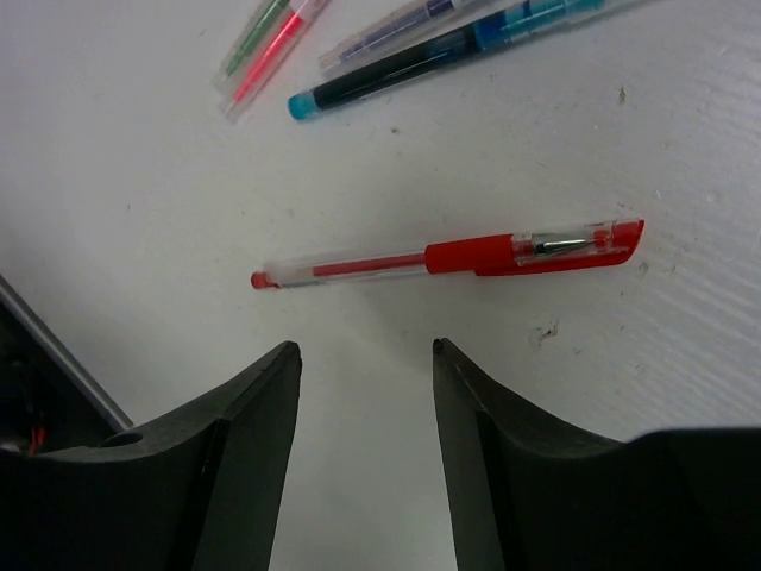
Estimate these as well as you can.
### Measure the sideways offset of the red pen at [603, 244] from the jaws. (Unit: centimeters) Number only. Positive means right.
6.9

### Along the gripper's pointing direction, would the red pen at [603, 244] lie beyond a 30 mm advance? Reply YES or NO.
NO.

